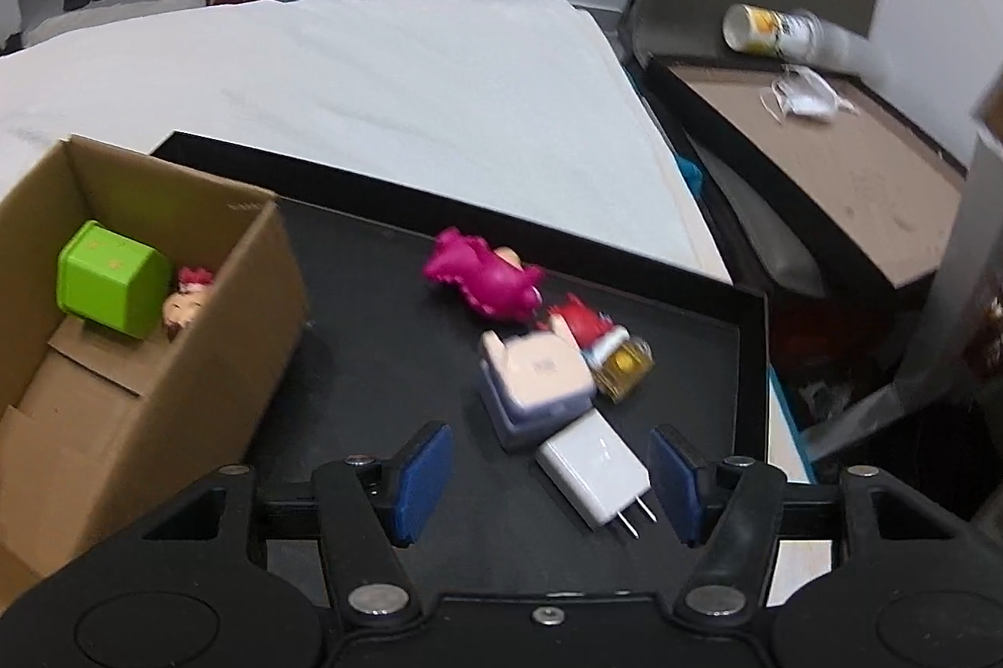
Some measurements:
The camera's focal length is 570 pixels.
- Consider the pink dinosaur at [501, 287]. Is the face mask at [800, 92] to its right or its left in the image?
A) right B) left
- A
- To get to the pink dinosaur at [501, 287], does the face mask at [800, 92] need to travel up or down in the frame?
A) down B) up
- A
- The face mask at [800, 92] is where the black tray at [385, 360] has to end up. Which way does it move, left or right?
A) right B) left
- A
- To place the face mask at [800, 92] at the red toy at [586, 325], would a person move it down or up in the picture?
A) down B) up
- A
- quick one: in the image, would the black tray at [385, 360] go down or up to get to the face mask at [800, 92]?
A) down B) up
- B
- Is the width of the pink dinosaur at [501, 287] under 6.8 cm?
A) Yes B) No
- A
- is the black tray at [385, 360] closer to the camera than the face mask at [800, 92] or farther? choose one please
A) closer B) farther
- A
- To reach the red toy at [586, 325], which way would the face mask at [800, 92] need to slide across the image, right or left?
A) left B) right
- A
